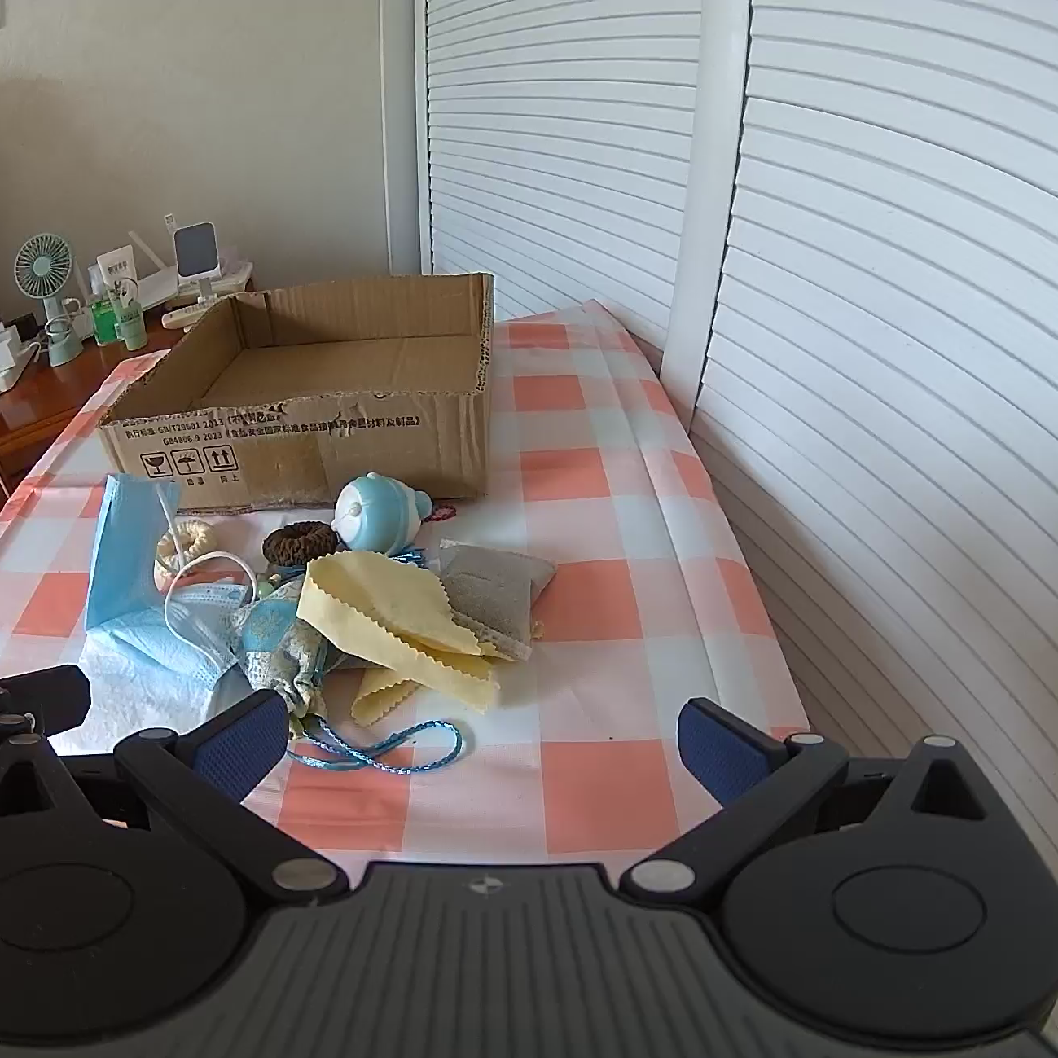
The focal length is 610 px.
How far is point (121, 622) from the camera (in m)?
0.27
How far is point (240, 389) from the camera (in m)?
0.47
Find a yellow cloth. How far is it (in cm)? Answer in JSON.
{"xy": [385, 612], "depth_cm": 24.9}
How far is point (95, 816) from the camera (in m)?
0.06
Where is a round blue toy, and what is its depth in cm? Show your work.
Pixel: (381, 512)
Endpoints: (338, 497), (415, 533)
Apparent size = sqrt((415 - 338)^2 + (533 - 497)^2) = 85 px
Real size: about 4.6 cm
Depth = focal length * real size / apparent size = 610 * 4.6 / 85 = 33.0 cm
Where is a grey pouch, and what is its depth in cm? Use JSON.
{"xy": [494, 586], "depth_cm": 28.4}
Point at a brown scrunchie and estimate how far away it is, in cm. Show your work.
Pixel: (300, 542)
Endpoints: (264, 557), (332, 529)
Apparent size = sqrt((332 - 264)^2 + (557 - 529)^2) = 74 px
Real size: about 4.1 cm
Depth = focal length * real size / apparent size = 610 * 4.1 / 74 = 33.8 cm
